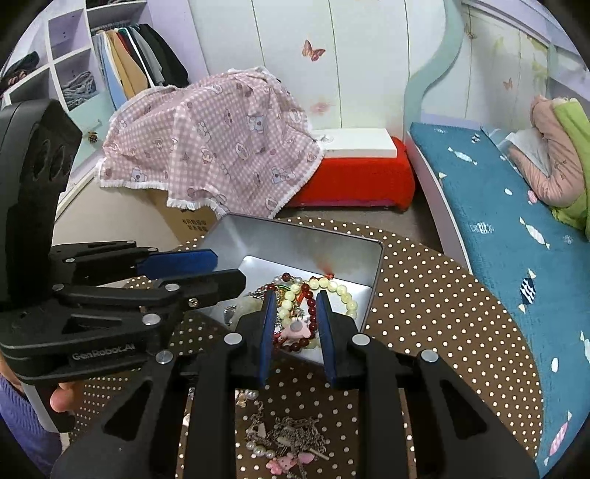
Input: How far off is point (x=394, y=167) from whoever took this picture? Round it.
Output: Roughly 100 cm from the viewpoint.
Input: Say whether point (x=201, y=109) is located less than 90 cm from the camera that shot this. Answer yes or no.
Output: yes
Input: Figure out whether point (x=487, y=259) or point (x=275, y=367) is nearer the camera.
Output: Point (x=275, y=367), by the look of it.
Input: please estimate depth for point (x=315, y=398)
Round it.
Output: Maybe 15 cm.
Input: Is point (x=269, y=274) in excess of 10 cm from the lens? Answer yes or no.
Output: yes
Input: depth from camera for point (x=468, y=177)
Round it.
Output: 70 cm or so.
